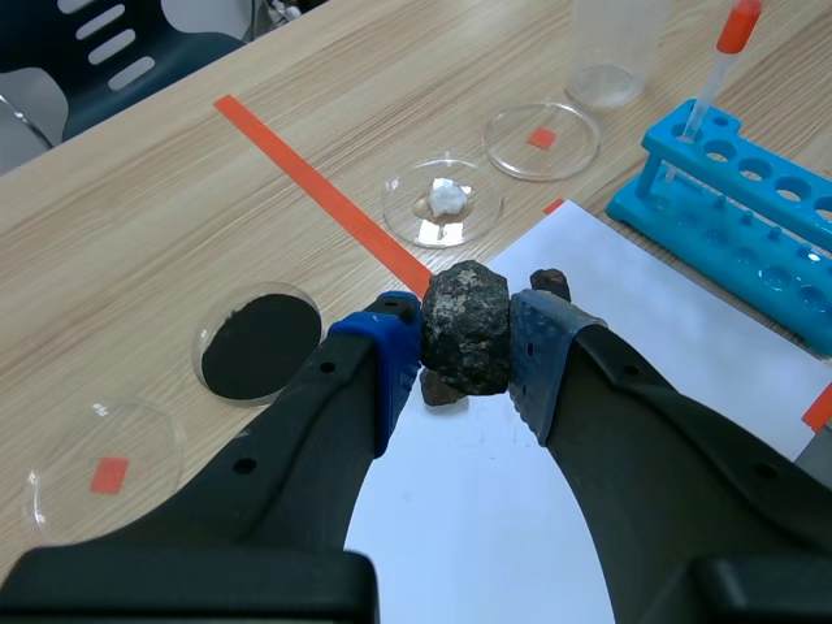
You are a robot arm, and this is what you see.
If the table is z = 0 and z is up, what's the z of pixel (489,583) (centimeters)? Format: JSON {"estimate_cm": 0.0}
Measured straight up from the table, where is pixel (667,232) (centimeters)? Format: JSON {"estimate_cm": 1.7}
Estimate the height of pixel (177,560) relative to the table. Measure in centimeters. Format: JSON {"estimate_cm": 23.6}
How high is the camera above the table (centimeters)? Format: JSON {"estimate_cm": 29.0}
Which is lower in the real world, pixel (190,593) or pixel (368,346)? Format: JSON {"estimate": "pixel (368,346)"}
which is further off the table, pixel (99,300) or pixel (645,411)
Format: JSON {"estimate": "pixel (645,411)"}
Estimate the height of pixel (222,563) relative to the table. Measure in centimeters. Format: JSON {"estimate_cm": 23.6}
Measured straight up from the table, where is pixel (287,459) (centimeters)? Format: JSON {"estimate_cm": 21.5}
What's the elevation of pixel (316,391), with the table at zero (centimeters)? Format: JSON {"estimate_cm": 20.5}
